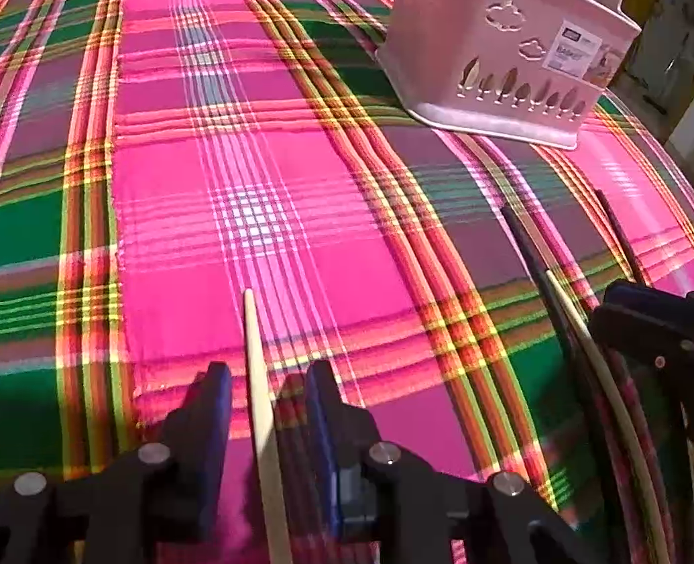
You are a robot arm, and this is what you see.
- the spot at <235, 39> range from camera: 237 millimeters
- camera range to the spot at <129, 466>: 67 millimeters
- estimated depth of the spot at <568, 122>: 244 millimeters
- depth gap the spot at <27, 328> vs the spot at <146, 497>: 49 millimeters
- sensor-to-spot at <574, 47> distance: 188 millimeters
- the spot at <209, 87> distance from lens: 201 millimeters
